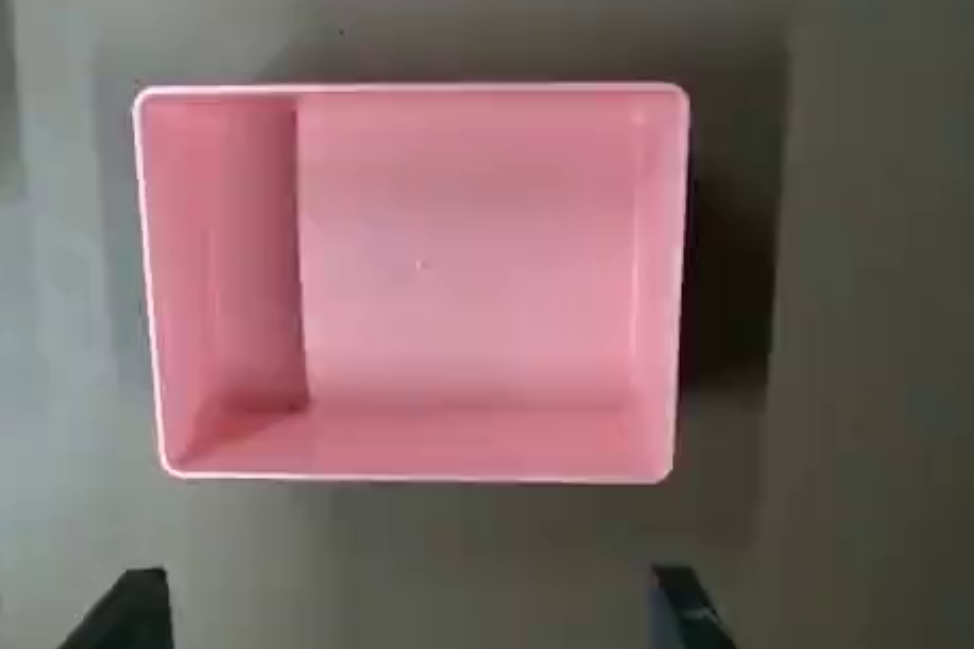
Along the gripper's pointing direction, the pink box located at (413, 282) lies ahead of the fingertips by 437 mm.
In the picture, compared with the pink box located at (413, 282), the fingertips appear lower.
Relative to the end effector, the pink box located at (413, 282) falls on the left.
